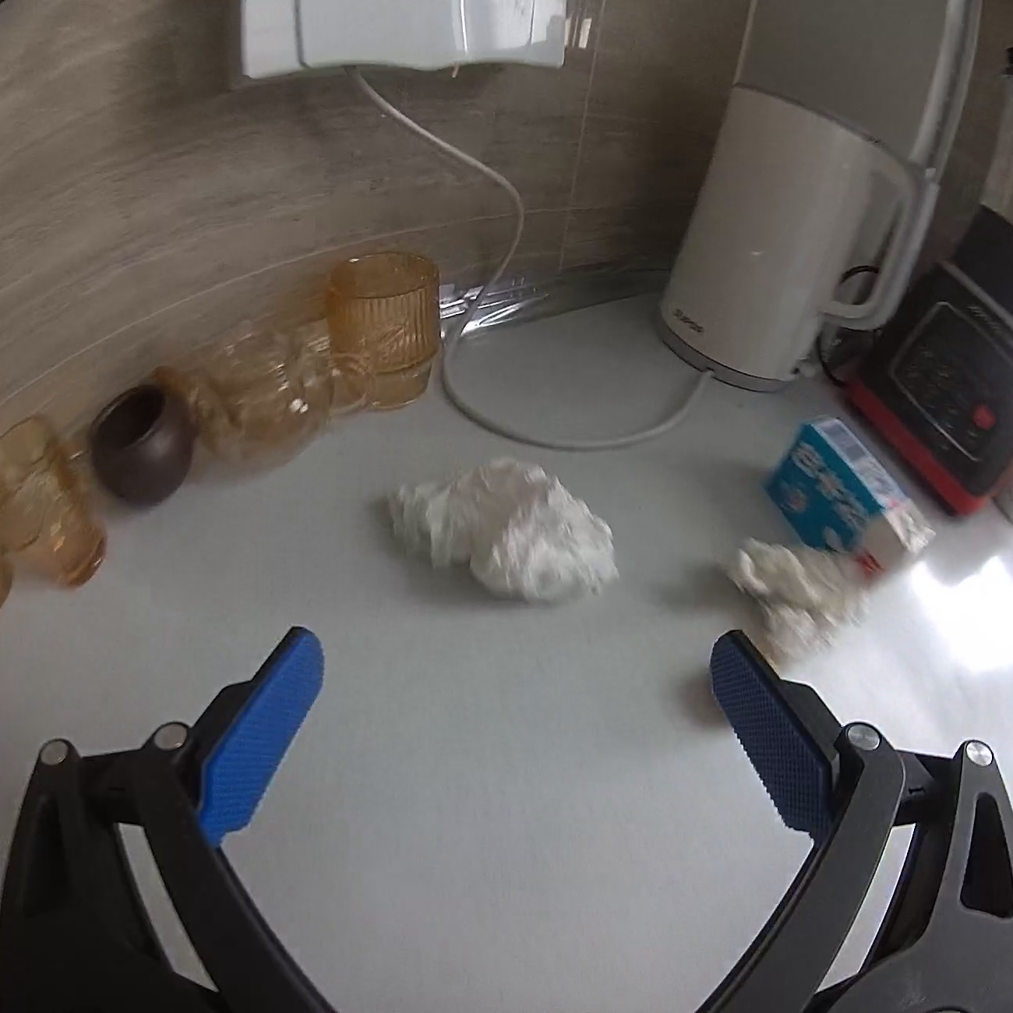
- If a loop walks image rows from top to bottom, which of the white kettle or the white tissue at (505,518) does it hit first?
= the white kettle
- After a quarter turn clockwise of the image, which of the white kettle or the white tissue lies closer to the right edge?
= the white kettle
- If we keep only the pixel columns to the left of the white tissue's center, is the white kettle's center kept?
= no
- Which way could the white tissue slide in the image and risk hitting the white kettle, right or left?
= right
